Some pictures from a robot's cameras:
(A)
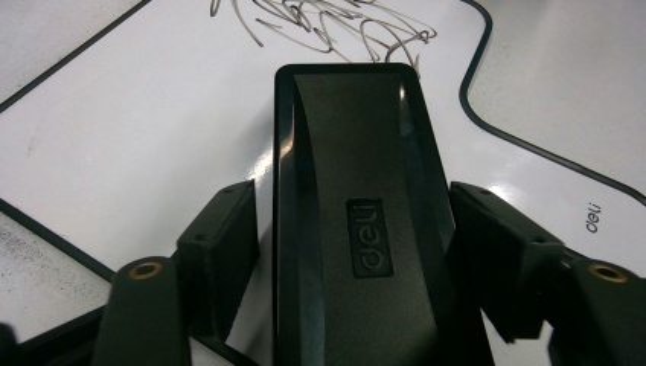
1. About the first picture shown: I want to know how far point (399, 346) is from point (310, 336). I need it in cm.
2 centimeters.
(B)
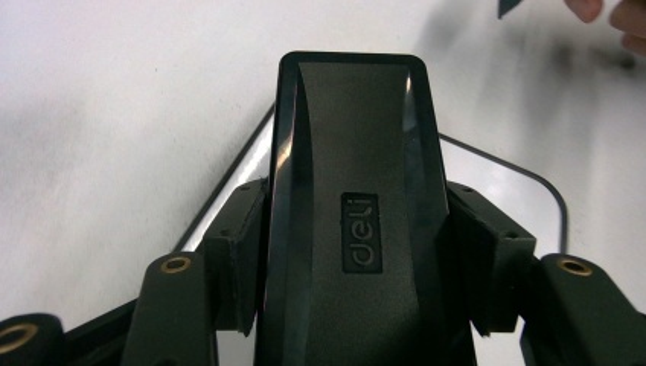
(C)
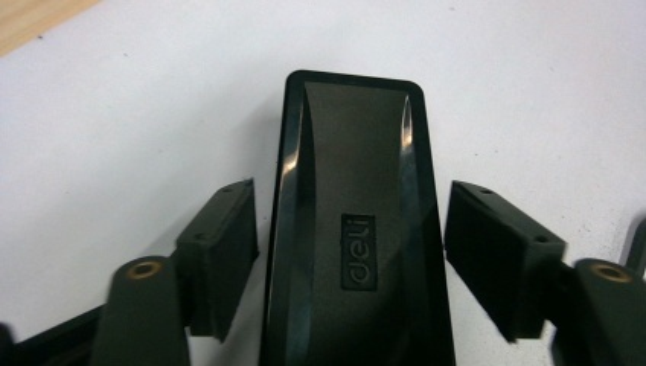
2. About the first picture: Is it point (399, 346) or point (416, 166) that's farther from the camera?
Point (416, 166).
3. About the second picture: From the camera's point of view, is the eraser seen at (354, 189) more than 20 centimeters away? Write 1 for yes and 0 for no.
0
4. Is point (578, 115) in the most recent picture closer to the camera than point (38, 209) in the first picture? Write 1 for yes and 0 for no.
0
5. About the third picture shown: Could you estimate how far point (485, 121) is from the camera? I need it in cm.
15 centimeters.
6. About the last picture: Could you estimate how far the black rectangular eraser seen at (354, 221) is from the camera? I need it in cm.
8 centimeters.
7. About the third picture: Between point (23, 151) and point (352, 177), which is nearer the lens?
Point (352, 177).
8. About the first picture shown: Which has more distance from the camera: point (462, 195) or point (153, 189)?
Point (153, 189).
